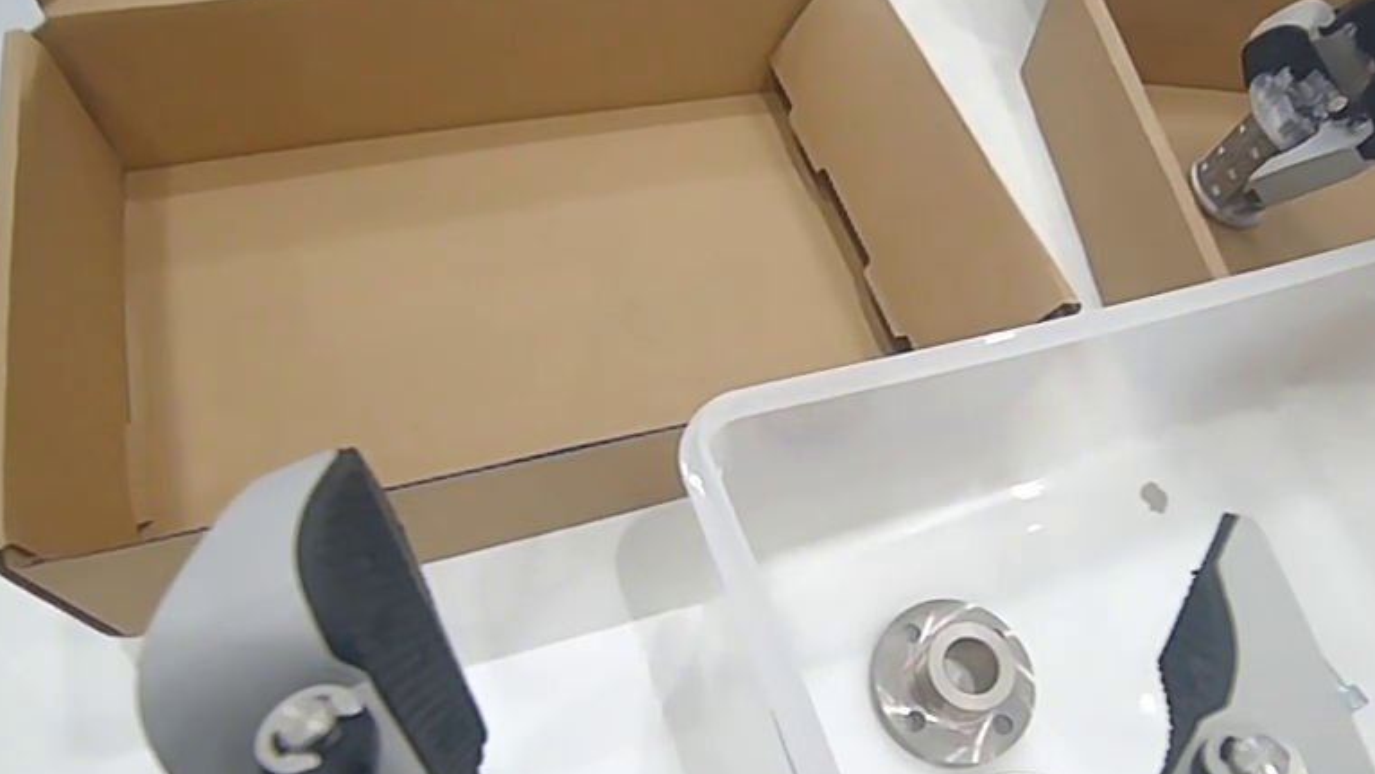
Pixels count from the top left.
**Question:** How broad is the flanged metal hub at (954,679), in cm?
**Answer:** Maybe 5.5 centimeters.

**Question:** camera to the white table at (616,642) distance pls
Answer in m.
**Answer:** That's 0.296 meters.

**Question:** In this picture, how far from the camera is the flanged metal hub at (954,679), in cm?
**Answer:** Approximately 29.6 centimeters.

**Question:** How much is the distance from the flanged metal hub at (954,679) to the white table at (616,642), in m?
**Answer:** My estimate is 0.117 meters.

